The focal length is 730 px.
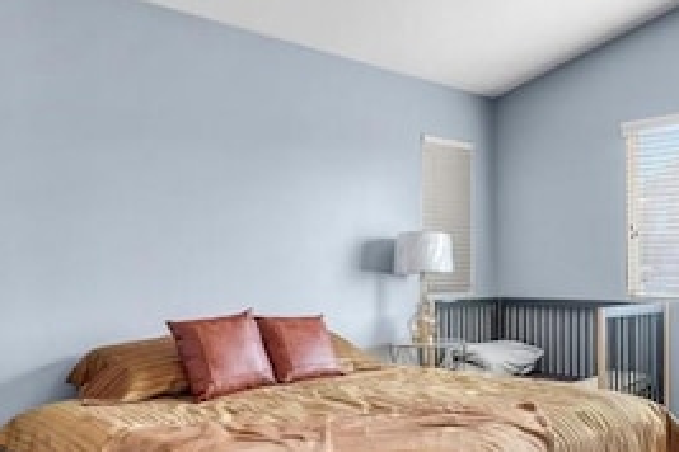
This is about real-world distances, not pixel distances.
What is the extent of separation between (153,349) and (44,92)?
125 centimetres

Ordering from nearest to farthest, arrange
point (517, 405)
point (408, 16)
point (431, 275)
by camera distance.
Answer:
point (517, 405), point (408, 16), point (431, 275)

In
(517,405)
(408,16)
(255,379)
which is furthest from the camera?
(408,16)

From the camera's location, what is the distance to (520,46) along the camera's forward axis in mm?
4608

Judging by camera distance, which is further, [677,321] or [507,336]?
[507,336]

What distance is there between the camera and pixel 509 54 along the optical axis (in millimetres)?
4706

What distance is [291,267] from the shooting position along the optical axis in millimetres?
4321

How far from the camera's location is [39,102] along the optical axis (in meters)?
3.56

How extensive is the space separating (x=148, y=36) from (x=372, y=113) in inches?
56.9

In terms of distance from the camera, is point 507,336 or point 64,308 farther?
point 507,336

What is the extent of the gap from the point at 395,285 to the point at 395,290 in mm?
34

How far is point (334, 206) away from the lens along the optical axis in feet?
14.8

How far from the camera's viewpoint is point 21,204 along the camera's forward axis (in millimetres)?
3489

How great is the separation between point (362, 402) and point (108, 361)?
119 cm

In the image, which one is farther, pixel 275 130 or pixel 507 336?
pixel 507 336

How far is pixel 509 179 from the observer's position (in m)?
5.29

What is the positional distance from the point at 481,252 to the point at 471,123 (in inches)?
37.7

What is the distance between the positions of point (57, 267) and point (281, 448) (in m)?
1.76

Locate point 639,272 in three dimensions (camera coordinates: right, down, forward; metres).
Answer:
(1.96, 0.30, 4.45)

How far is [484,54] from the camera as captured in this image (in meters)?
4.68

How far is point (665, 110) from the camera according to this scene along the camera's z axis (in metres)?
4.30

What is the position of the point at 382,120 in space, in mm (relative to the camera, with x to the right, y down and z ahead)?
(318, -679, 4774)

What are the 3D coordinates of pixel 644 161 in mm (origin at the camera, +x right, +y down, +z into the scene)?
(1987, -421, 4462)
